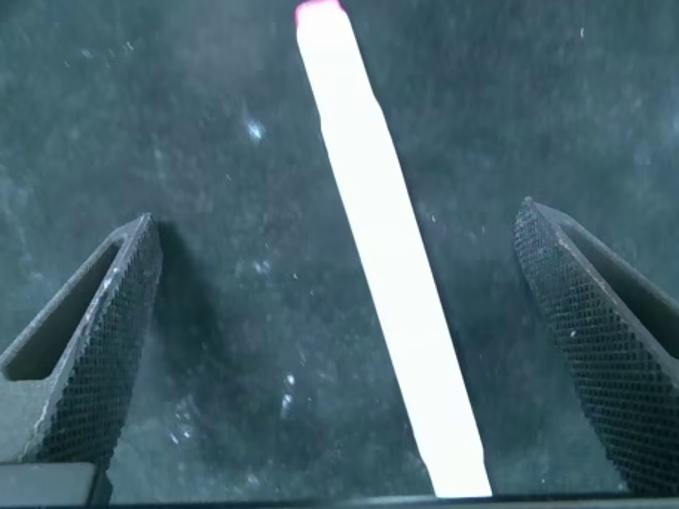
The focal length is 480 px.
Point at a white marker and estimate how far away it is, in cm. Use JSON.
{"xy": [385, 257], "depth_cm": 12.4}
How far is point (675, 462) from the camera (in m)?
0.068
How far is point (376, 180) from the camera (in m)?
0.124
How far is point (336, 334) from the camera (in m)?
0.132
